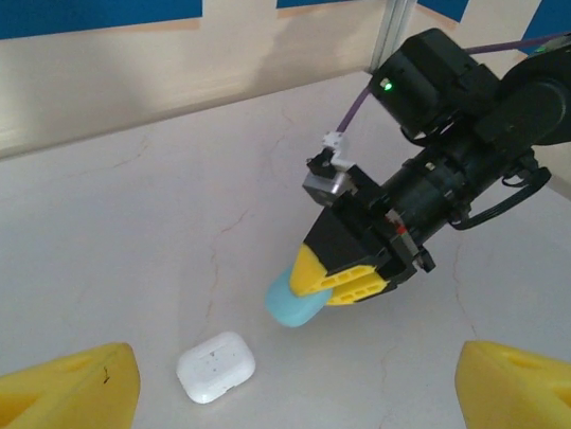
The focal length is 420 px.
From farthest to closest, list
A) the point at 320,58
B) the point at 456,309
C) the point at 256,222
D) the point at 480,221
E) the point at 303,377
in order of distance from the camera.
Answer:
the point at 320,58 > the point at 256,222 > the point at 456,309 > the point at 303,377 > the point at 480,221

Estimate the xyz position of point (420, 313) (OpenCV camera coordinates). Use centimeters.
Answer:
(13.4, 9.8, 41.4)

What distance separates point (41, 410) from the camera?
6.5 cm

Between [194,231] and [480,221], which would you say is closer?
[480,221]

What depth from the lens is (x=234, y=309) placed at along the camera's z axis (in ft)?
1.28

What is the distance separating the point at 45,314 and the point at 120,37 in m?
0.35

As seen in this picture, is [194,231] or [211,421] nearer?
[211,421]

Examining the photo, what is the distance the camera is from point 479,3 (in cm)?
66.4

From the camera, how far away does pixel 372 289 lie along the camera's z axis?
342mm

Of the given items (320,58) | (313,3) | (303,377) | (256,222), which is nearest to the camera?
(303,377)

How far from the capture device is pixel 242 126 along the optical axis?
61.5 cm

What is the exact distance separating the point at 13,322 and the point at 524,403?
40.1 centimetres

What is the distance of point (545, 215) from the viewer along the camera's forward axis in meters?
0.55

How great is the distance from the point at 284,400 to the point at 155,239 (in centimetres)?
21.1

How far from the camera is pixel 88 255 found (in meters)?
0.41

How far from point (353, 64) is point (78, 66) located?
509 mm

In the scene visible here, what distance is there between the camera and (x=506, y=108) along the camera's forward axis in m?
0.26

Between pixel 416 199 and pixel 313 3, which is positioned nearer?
pixel 416 199

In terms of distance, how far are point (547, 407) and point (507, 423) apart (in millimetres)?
11

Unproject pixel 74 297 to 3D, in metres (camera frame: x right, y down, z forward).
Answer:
(-0.192, 0.075, 0.380)

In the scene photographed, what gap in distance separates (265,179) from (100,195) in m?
0.20

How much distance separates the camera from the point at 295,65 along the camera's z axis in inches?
28.59

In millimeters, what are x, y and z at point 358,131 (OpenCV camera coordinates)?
(114, -129, 647)
